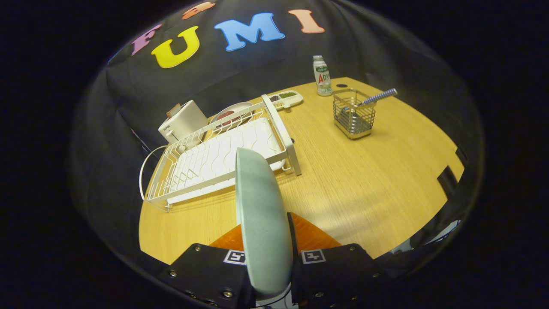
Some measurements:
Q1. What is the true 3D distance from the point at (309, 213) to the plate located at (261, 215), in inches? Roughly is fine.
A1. 6 in

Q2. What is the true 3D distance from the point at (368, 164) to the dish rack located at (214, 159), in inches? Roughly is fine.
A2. 15 in

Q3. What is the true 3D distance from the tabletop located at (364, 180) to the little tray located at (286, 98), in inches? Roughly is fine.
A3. 18 in

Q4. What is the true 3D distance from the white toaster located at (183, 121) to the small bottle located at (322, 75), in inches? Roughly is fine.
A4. 21 in

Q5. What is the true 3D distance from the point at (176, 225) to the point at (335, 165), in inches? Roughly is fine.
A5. 16 in

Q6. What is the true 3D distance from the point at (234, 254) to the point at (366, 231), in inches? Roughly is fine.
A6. 7 in

